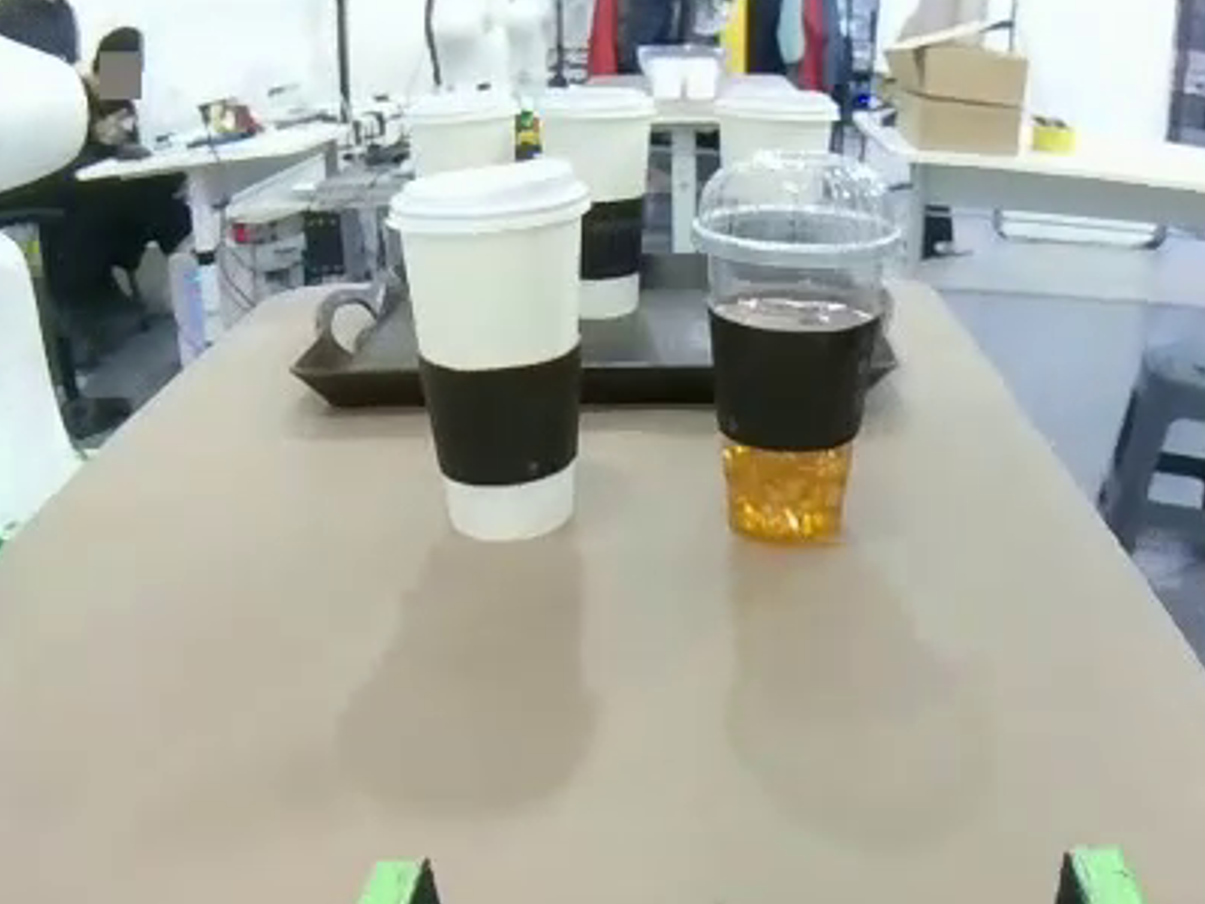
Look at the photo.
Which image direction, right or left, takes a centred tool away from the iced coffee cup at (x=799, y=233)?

left

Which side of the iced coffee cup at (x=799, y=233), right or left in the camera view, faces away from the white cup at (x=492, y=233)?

right

